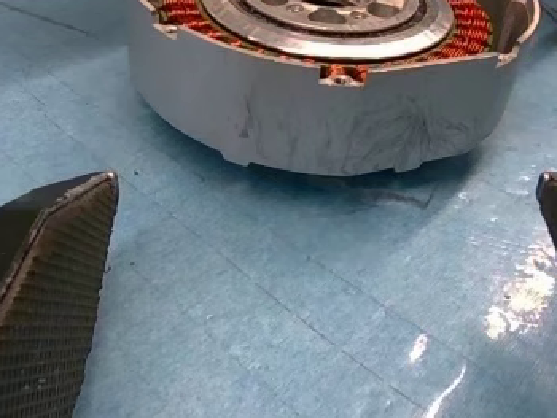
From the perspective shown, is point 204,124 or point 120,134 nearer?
point 204,124

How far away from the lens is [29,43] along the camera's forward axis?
6.48 inches

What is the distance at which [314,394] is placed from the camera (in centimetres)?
9.8

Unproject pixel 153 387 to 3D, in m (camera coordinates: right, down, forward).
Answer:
(-0.019, 0.026, 0.096)

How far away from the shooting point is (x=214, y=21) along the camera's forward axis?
13.0cm

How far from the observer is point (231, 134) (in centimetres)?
11.8

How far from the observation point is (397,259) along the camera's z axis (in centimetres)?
12.0

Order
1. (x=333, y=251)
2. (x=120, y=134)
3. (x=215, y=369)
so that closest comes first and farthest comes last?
(x=215, y=369) → (x=333, y=251) → (x=120, y=134)

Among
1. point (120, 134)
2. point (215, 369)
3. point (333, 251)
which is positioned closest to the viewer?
point (215, 369)

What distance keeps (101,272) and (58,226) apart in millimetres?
22

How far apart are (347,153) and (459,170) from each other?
0.037 metres

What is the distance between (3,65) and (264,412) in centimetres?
11.2

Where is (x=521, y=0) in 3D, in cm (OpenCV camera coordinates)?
(5.5, -4.7, 13.7)

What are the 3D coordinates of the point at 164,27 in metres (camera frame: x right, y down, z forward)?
(-0.021, -0.034, 0.115)

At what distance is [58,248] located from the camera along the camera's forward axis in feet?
0.266

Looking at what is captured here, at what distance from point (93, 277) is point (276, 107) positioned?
42mm

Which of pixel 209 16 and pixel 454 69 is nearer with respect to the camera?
pixel 454 69

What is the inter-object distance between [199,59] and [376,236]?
0.048 meters

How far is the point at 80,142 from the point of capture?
13.7 cm

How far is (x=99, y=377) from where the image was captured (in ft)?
0.316

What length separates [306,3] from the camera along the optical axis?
13.6 centimetres

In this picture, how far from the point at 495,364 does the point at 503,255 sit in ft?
0.085

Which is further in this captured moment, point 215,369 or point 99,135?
point 99,135
